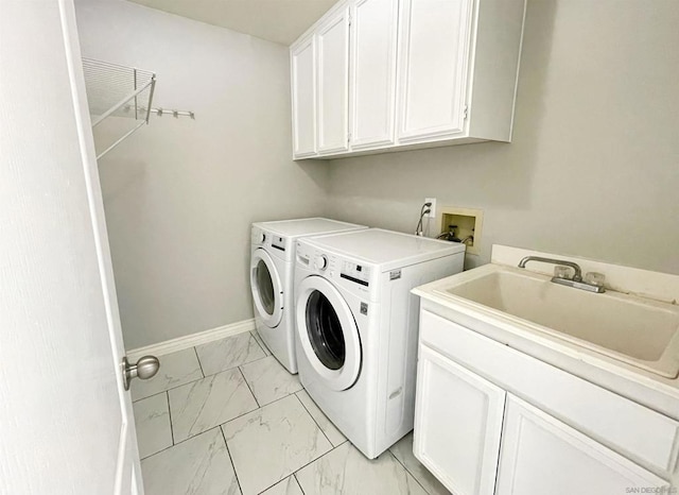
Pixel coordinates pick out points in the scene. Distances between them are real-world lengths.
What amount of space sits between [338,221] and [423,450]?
174 cm

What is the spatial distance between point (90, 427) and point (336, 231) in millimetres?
1689

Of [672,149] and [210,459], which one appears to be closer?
[672,149]

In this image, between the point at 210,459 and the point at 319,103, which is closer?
the point at 210,459

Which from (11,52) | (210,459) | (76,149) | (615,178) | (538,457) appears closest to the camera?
(11,52)

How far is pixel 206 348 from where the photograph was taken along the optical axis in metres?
2.32

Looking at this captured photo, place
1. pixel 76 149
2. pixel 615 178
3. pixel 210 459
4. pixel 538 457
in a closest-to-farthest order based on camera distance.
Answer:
1. pixel 76 149
2. pixel 538 457
3. pixel 615 178
4. pixel 210 459

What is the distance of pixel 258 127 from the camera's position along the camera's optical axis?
93.4 inches

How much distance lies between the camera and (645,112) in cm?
109

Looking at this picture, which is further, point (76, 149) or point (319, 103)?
point (319, 103)

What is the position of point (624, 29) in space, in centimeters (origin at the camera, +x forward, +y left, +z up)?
(111, -105, 81)

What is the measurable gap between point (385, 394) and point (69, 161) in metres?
1.36

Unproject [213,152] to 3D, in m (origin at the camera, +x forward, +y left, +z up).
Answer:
(2.22, 0.93, 0.70)

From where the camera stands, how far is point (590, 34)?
3.89 feet

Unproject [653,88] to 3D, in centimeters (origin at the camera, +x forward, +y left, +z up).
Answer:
(107, -111, 56)

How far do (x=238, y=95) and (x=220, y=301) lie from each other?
1.60 meters

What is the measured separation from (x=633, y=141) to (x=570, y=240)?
1.37 ft

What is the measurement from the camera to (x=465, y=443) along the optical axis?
1.09 meters

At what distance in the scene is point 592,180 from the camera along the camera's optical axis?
122cm

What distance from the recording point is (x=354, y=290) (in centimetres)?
129

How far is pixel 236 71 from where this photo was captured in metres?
2.23

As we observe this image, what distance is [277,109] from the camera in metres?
2.43

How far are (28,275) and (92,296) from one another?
240 millimetres
